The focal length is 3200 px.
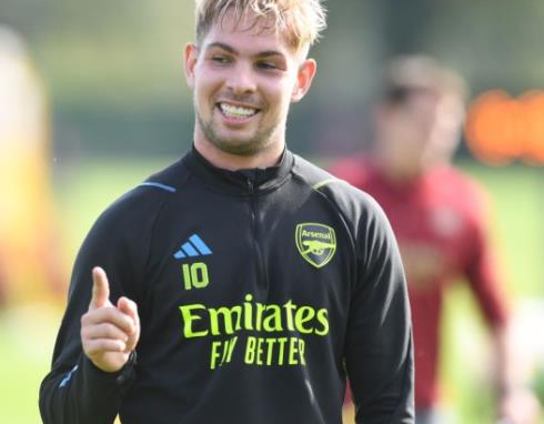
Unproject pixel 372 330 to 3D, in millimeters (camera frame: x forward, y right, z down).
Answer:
(8285, 260, 306)

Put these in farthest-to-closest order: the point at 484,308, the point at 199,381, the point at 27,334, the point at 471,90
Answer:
the point at 471,90, the point at 27,334, the point at 484,308, the point at 199,381

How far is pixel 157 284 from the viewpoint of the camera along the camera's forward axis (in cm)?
798

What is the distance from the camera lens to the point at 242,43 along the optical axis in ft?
26.7

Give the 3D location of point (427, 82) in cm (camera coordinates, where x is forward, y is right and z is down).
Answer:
(1517, 74, -61)

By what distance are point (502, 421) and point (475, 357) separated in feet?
45.4

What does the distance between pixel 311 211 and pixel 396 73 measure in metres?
7.26

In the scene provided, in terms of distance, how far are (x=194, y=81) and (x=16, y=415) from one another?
17.3 m

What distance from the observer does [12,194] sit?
3858 cm

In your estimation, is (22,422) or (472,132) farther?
(472,132)

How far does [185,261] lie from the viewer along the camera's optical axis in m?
7.99

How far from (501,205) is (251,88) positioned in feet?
227

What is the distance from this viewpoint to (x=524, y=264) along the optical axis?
55032mm

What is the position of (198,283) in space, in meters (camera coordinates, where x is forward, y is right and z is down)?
(7.98, -0.18, 0.18)

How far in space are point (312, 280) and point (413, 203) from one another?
6.95m

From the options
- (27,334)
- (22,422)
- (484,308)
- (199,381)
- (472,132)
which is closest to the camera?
(199,381)

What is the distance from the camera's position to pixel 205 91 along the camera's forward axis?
8.15m

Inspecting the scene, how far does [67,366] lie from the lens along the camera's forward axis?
8.06m

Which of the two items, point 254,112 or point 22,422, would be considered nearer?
point 254,112

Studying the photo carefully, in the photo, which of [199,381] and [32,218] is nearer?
[199,381]

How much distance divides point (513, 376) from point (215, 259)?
667cm

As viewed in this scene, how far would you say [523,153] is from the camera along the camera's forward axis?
98.5ft

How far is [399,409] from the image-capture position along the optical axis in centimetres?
836
